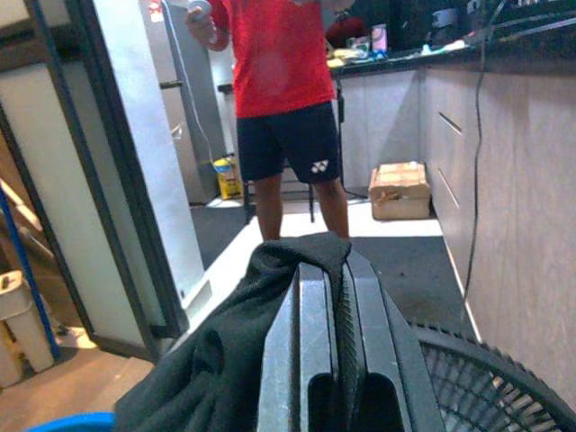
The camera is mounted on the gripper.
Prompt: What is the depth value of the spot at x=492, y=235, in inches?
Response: 32.9 inches

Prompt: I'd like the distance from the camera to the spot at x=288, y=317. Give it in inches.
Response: 3.0 inches

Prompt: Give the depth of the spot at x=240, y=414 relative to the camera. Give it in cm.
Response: 8.9 centimeters

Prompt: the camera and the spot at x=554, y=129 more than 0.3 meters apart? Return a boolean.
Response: true

